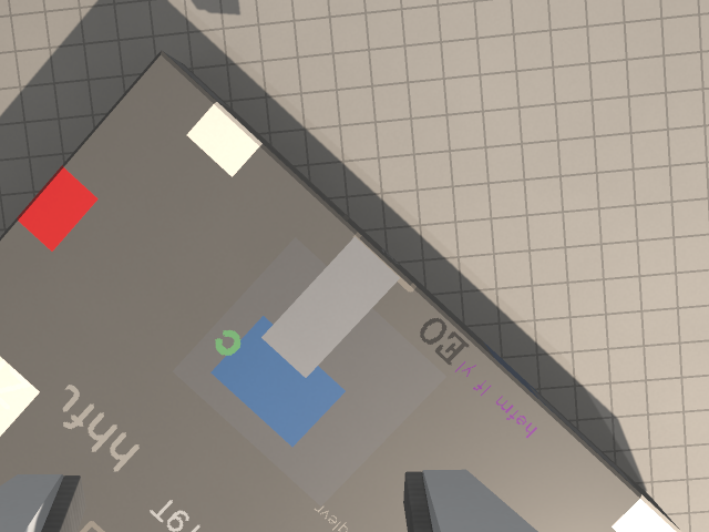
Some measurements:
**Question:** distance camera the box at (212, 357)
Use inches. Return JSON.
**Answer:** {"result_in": 7.0}

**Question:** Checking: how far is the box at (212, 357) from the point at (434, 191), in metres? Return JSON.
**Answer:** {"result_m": 0.066}

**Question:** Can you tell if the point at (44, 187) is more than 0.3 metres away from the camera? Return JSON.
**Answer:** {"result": false}

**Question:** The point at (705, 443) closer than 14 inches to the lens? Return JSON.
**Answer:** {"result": true}

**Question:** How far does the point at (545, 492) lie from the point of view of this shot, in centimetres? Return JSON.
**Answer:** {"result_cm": 17.8}

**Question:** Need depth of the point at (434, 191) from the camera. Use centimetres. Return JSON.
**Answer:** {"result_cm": 19.5}

